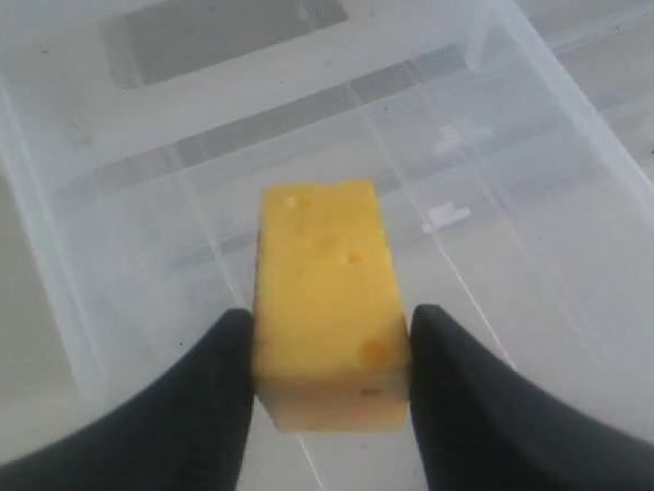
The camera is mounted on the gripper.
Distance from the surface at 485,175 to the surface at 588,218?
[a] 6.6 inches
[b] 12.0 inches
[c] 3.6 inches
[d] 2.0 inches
c
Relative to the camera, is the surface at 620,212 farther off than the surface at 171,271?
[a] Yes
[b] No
a
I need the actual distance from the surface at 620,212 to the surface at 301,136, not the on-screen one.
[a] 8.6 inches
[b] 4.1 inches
a
